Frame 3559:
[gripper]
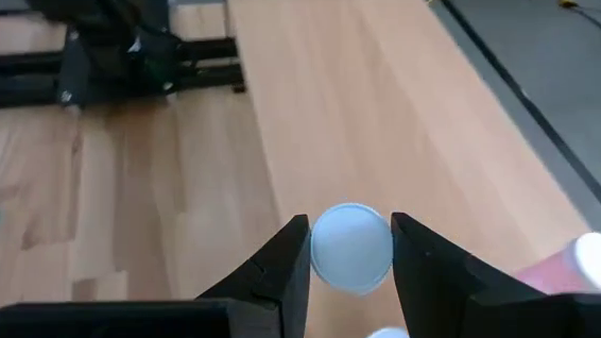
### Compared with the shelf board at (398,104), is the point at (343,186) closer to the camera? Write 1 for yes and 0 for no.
1

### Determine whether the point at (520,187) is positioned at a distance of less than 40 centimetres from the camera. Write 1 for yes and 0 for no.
1

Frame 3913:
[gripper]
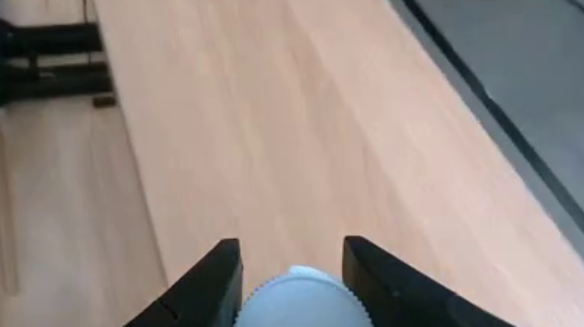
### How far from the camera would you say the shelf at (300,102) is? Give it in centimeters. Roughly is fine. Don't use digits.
Twenty-six centimetres

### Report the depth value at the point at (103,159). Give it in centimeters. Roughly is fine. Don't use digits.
Thirty-seven centimetres

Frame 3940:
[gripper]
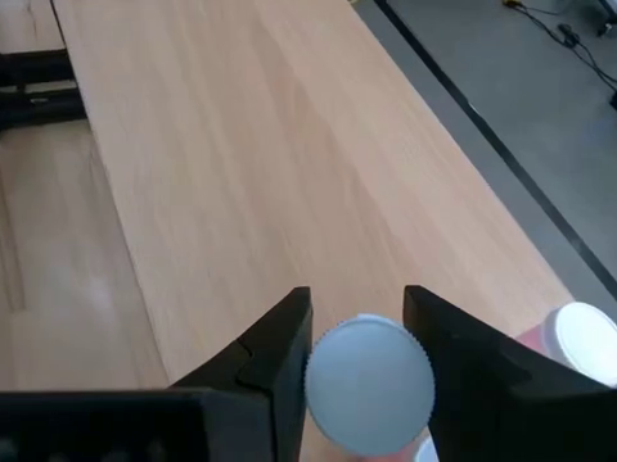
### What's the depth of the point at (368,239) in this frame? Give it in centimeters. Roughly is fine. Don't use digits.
Twenty centimetres

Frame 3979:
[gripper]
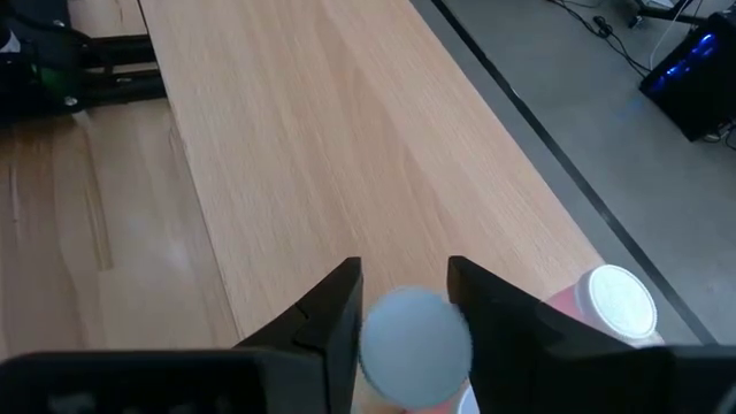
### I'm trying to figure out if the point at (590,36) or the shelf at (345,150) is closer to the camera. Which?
The shelf at (345,150)

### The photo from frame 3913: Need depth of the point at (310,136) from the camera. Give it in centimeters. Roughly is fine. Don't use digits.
Twenty-four centimetres

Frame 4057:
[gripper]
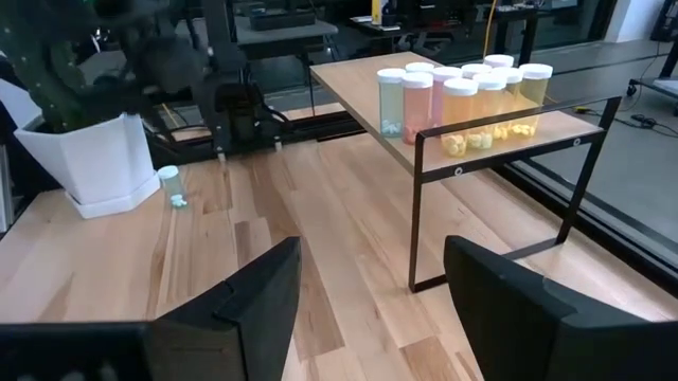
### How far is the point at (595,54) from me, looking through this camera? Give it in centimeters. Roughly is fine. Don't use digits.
Four hundred nine centimetres

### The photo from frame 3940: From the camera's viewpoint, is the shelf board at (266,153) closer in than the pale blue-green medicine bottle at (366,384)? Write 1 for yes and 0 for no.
0

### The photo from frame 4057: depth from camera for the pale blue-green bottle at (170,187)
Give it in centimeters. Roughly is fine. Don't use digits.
Fifty centimetres

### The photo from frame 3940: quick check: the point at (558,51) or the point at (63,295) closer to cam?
The point at (63,295)

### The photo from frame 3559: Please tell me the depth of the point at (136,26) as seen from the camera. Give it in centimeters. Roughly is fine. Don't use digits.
Forty centimetres

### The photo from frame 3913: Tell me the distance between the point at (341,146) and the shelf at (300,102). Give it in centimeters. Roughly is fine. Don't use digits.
Three centimetres

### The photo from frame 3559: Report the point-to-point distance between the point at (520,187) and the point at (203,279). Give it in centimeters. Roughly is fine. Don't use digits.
Twenty-seven centimetres

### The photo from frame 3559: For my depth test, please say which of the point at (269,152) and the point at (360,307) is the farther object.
The point at (269,152)

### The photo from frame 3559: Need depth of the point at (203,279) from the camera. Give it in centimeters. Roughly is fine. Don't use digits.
Thirty-two centimetres

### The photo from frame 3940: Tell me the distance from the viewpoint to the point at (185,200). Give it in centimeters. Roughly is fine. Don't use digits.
Nineteen centimetres

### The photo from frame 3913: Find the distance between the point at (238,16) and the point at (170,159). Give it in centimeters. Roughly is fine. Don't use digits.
Twelve centimetres

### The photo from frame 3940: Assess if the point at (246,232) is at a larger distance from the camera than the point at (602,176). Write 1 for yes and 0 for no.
0

